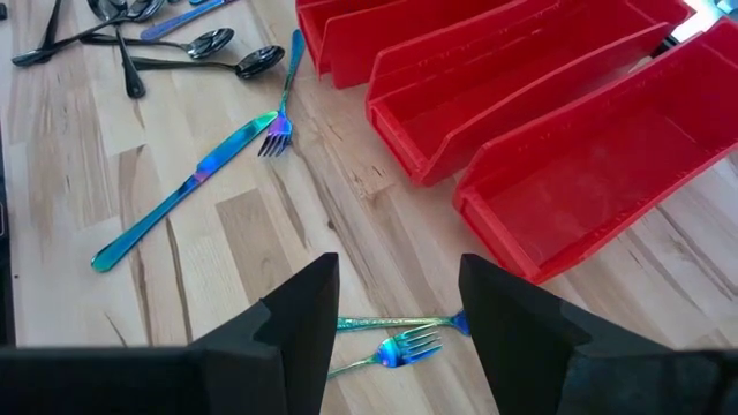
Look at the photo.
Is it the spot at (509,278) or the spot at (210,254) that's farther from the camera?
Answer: The spot at (210,254).
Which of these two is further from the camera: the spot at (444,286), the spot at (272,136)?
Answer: The spot at (272,136).
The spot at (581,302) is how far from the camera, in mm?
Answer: 321 millimetres.
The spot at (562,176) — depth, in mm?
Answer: 374 millimetres.
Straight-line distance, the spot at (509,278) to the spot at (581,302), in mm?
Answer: 286 millimetres.
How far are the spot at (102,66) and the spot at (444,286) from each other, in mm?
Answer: 468 millimetres.
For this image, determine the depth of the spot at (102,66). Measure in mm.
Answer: 446 millimetres.
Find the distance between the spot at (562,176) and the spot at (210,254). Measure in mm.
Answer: 348 millimetres.
